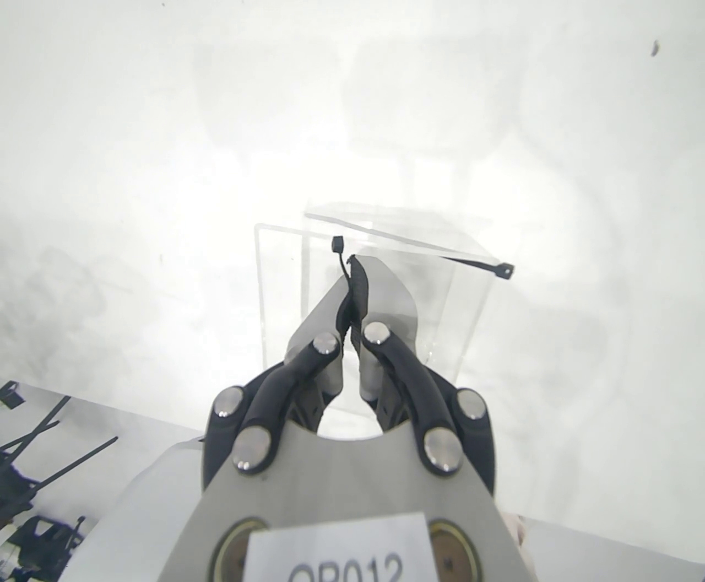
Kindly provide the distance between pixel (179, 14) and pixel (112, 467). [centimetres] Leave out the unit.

321.4

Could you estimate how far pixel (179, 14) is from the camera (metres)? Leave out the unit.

0.111

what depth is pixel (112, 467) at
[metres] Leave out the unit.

2.015

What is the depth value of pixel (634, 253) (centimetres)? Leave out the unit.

11.4

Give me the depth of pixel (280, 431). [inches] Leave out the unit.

2.5

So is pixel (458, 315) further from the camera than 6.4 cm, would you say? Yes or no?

Yes.

